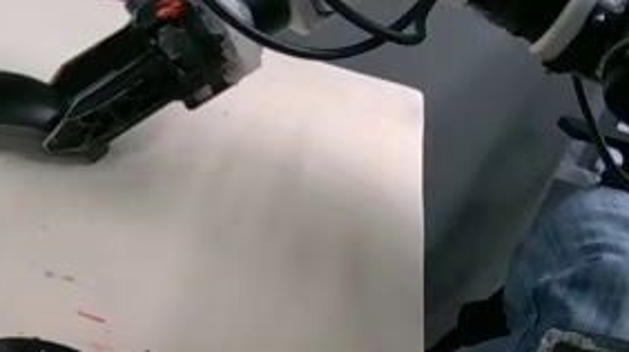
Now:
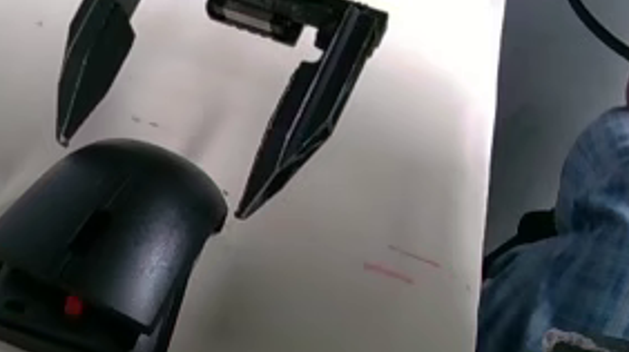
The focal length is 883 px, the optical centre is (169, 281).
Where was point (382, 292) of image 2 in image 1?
out of view
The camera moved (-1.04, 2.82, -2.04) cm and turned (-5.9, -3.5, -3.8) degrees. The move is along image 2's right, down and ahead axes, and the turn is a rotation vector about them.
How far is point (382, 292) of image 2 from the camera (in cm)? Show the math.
Match in image 1: out of view, so can't triangulate
Estimated depth ≈ 31.9 cm
